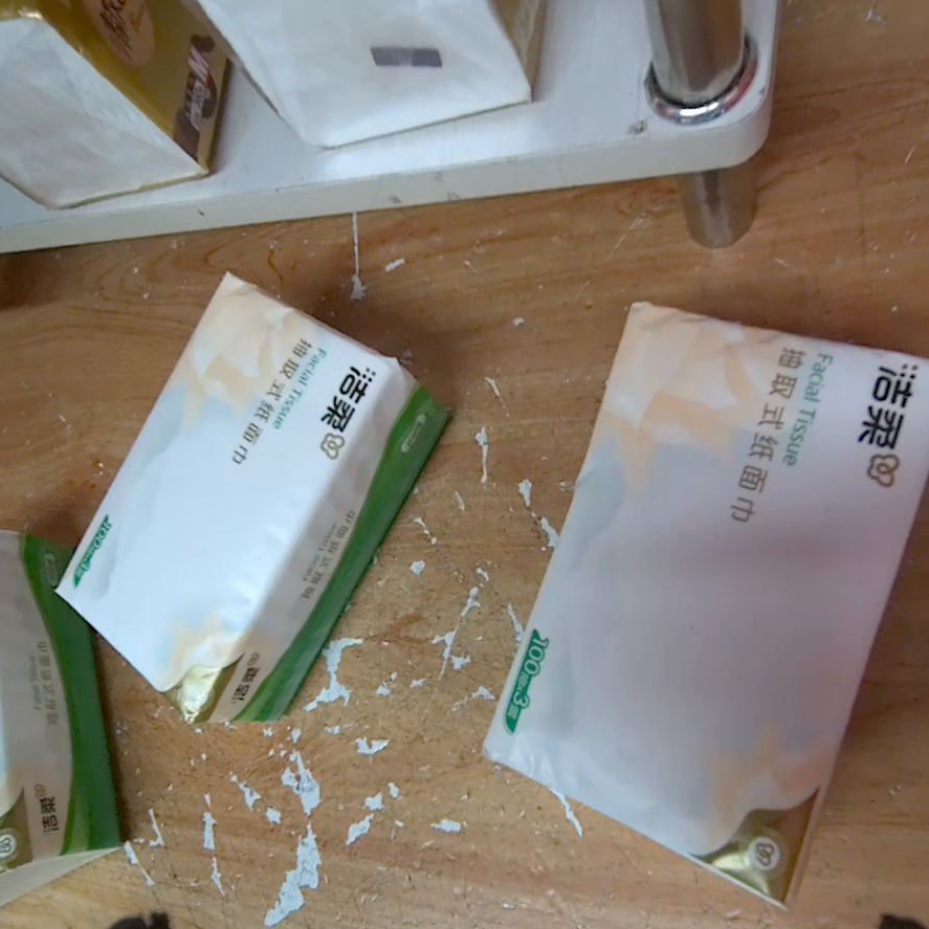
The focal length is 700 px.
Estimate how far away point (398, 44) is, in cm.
20.2
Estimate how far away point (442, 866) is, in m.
0.254
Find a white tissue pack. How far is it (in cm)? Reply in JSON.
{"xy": [673, 705], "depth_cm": 18.1}
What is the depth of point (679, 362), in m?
0.199
